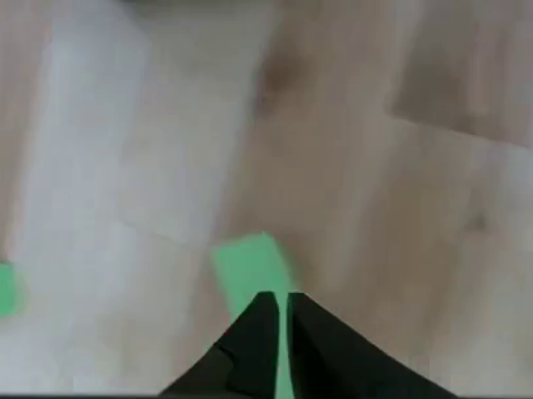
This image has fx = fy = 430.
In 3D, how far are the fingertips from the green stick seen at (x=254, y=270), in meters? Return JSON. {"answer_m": 0.030}
